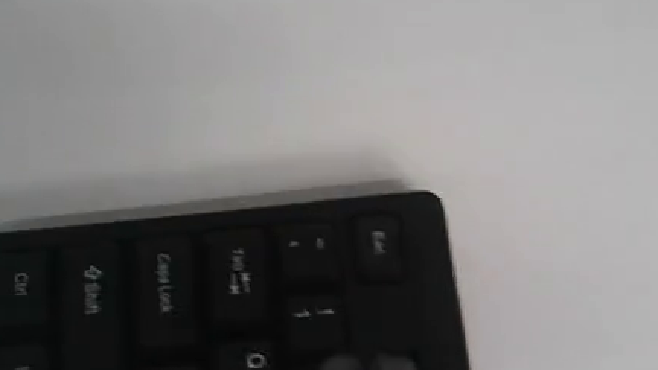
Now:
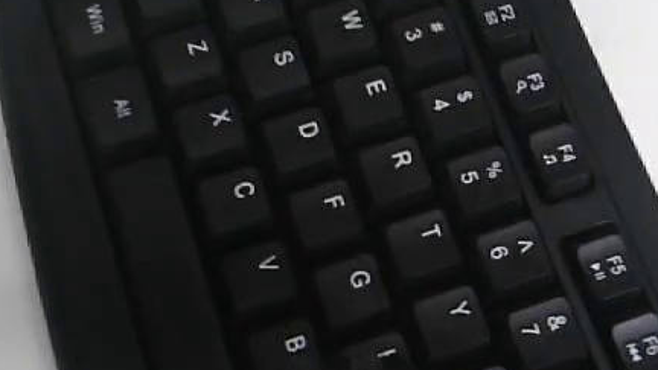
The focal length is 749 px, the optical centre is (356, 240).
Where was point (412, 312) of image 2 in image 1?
out of view
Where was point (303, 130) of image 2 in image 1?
out of view
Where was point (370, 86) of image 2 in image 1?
out of view
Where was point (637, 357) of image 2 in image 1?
out of view
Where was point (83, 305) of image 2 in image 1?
out of view
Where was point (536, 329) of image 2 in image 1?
out of view
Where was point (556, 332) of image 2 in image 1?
out of view
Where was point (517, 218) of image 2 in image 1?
out of view
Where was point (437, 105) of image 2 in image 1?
out of view
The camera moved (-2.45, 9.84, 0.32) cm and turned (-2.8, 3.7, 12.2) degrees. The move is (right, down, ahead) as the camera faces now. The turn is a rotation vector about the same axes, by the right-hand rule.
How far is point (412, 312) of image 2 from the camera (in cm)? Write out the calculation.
Match in image 1: out of view, so can't triangulate
Depth by eye ≈ 16.7 cm
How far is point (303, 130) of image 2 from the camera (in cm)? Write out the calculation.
Match in image 1: out of view, so can't triangulate
Depth by eye ≈ 17.6 cm
